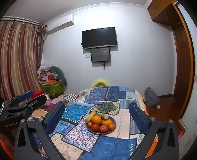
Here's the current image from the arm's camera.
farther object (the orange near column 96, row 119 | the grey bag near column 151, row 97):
grey bag
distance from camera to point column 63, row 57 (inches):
68.3
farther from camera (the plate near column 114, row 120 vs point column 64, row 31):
point column 64, row 31
